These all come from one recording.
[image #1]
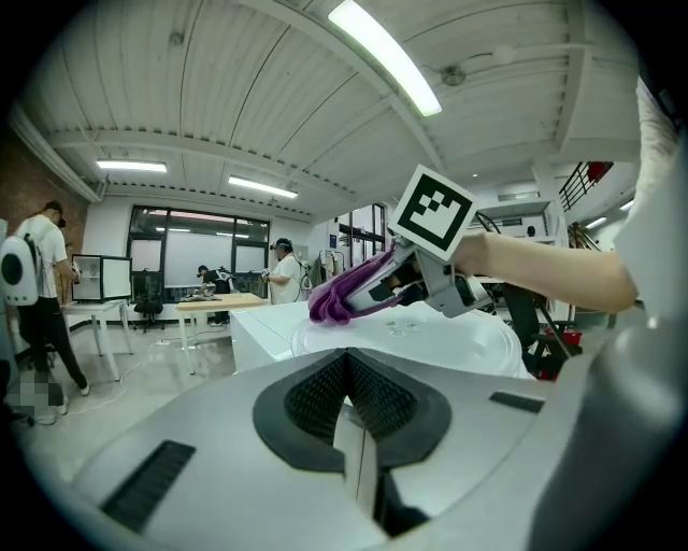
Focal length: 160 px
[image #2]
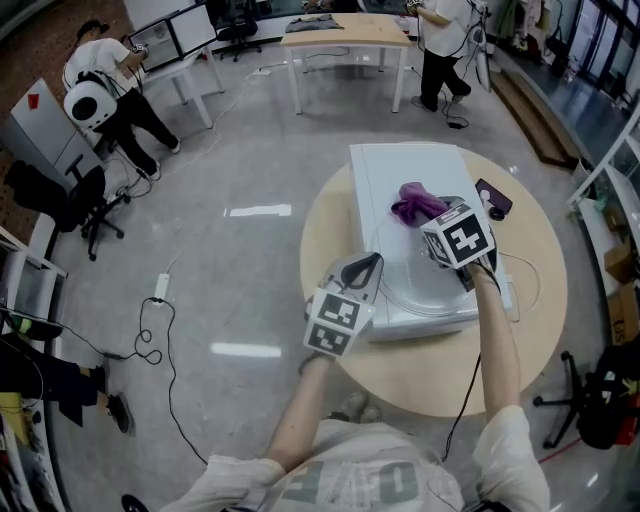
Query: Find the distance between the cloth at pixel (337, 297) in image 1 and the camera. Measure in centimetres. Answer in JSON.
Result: {"result_cm": 22}
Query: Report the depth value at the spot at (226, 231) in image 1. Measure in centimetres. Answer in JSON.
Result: {"result_cm": 358}
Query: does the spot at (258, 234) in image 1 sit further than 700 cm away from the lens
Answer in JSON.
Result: {"result": false}
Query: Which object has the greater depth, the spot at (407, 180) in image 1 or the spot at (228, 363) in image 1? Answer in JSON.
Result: {"result": "spot at (407, 180) in image 1"}
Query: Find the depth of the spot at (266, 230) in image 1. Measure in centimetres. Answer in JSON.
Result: {"result_cm": 428}
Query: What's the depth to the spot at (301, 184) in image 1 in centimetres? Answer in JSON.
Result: {"result_cm": 309}
